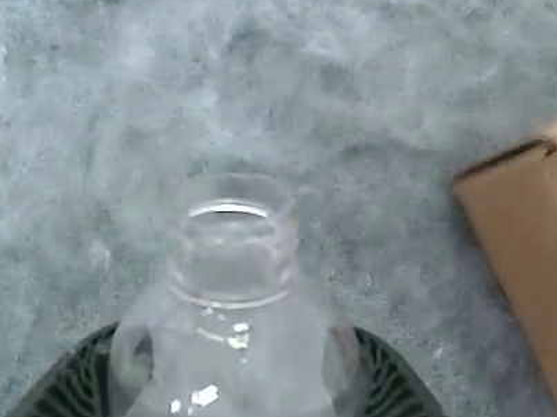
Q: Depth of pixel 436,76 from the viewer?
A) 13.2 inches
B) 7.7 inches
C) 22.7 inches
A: B) 7.7 inches
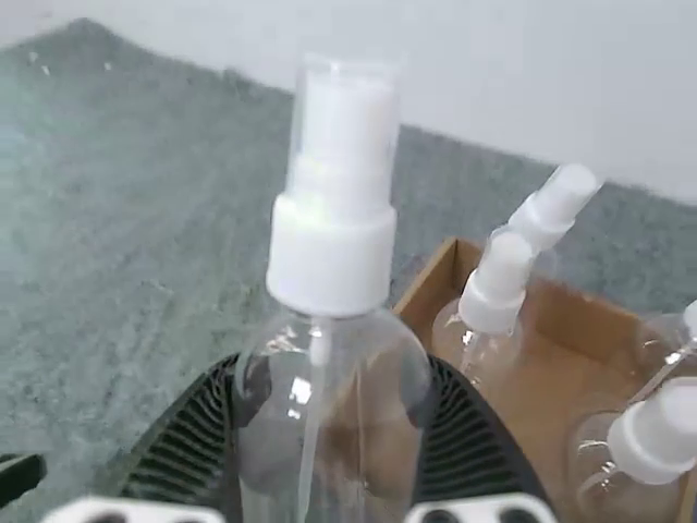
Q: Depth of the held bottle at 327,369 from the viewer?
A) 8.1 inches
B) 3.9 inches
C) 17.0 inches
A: B) 3.9 inches
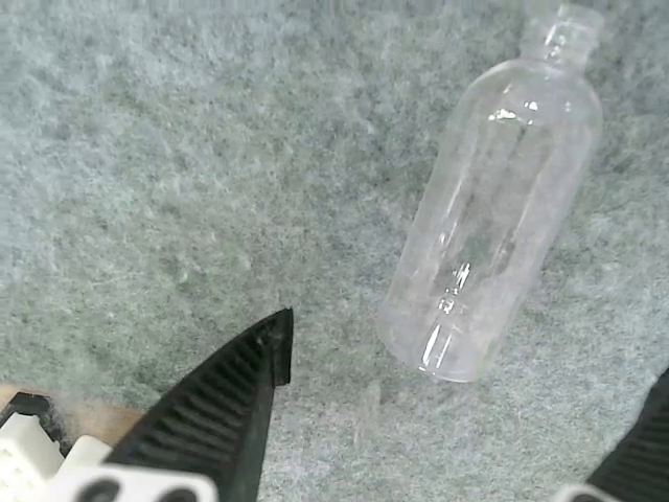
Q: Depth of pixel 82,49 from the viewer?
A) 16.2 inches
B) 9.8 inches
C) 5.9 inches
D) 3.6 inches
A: C) 5.9 inches
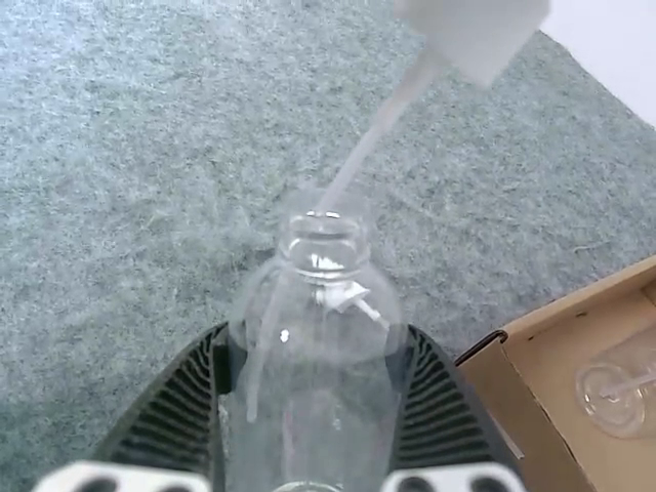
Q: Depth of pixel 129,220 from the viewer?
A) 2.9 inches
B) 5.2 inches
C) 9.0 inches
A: C) 9.0 inches
